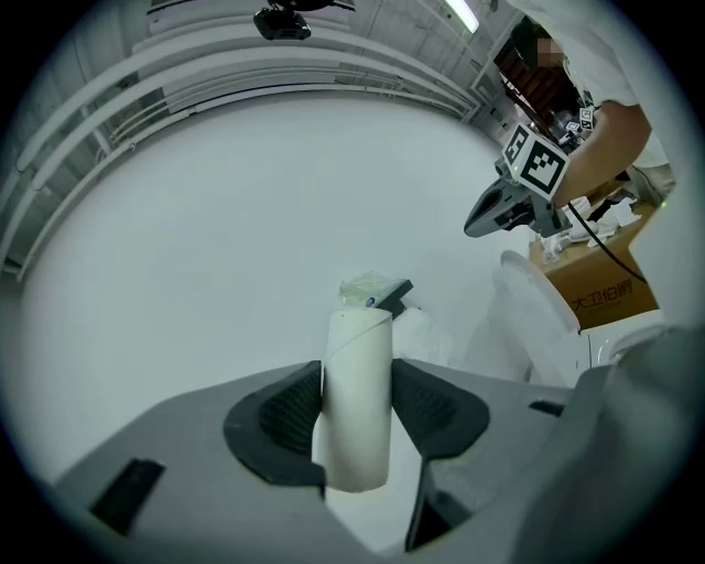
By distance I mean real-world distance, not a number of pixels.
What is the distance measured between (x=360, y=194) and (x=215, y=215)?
0.475m

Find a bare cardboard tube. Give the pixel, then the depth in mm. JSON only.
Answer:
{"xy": [358, 398], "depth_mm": 96}

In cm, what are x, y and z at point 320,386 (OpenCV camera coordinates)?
(-2.5, 7.7, 10.6)

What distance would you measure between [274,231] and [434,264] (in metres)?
0.502

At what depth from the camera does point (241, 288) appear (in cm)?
36.0

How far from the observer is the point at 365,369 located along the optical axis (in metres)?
0.101

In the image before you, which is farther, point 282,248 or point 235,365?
point 282,248

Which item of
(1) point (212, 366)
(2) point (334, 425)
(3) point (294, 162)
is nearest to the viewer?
(2) point (334, 425)

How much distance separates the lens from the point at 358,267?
449mm

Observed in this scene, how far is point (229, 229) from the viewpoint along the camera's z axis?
39.6cm

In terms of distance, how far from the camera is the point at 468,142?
1228mm

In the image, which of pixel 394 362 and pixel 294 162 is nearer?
pixel 394 362

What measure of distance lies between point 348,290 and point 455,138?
6.022 feet

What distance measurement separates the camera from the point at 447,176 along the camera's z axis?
0.758 m

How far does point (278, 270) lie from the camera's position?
395mm

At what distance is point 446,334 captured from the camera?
0.449m

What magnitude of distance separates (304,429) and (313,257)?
0.385 m

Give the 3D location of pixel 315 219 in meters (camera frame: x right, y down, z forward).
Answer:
(-0.114, -0.175, 0.466)
